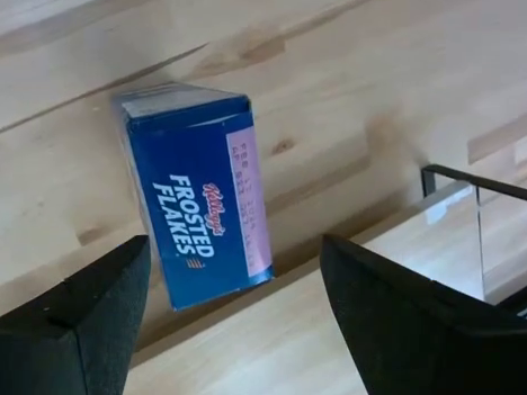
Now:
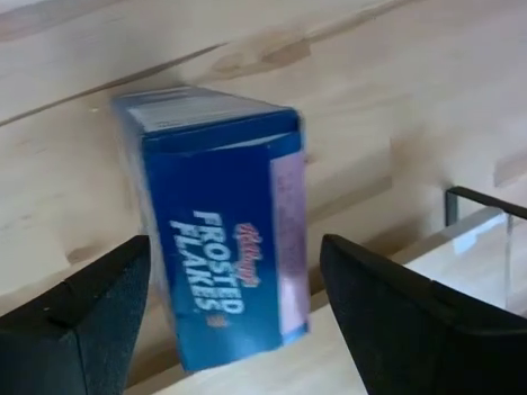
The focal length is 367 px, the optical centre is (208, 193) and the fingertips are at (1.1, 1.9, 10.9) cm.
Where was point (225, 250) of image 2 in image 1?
[195, 205]
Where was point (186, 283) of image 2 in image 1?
[168, 233]
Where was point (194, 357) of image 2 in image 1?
[179, 294]
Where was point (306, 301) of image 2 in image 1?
[268, 248]
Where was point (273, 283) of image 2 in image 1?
[237, 232]
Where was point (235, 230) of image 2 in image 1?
[203, 189]
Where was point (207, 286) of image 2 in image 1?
[184, 234]
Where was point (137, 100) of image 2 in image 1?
[132, 97]
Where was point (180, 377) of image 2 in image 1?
[180, 340]
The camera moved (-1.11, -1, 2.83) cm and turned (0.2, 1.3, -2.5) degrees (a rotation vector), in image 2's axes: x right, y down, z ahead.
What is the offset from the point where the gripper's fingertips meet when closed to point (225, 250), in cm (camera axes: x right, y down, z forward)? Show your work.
In image 1: (195, 205)
Lens distortion: small
With the camera's turn undone = (195, 205) rotated by (-0.2, -1.3, 2.5) degrees = (186, 206)
Parallax in y = 206 − 250 = -44 px
Pixels from centre = 206 − 193 = 13 px
Depth = (focal length × move down − pixels from centre × move ahead) ÷ parallax = (367 × (-1) − 13 × 2.83) ÷ (-44) = (-367 − 36.79) ÷ (-44) = -403.79 ÷ (-44) = 9.2 cm
Right of the camera = (x − centre x) × depth ÷ focal length = (225 − 208) × 9.2 ÷ 367 = 0.4 cm
Down from the camera = (y − centre y) × depth ÷ focal length = (250 − 193) × 9.2 ÷ 367 = 1.4 cm
From the fingertips = (right, down, depth) − fingertips = (0.4, 1.4, 9.2) − (1.1, 1.9, 10.9) = (-0.7, -0.5, -1.7) cm
If I closed now, would that point be between the fingertips? maybe
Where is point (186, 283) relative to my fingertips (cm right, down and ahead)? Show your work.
In image 1: (168, 233)
Lens distortion: small
With the camera's turn undone = (168, 233) rotated by (-0.2, -1.3, 2.5) degrees = (158, 232)
Parallax in y = 232 − 283 = -51 px
Pixels from centre = 232 − 193 = 39 px
Depth = (focal length × move down − pixels from centre × move ahead) ÷ parallax = (367 × (-1) − 39 × 2.83) ÷ (-51) = (-367 − 110.37) ÷ (-51) = -477.37 ÷ (-51) = 9.4 cm
Right of the camera = (x − centre x) × depth ÷ focal length = (186 − 208) × 9.4 ÷ 367 = -0.6 cm
Down from the camera = (y − centre y) × depth ÷ focal length = (283 − 193) × 9.4 ÷ 367 = 2.3 cm
From the fingertips = (right, down, depth) − fingertips = (-0.6, 2.3, 9.4) − (1.1, 1.9, 10.9) = (-1.7, 0.4, -1.5) cm
If I closed now, would that point be between the fingertips? yes
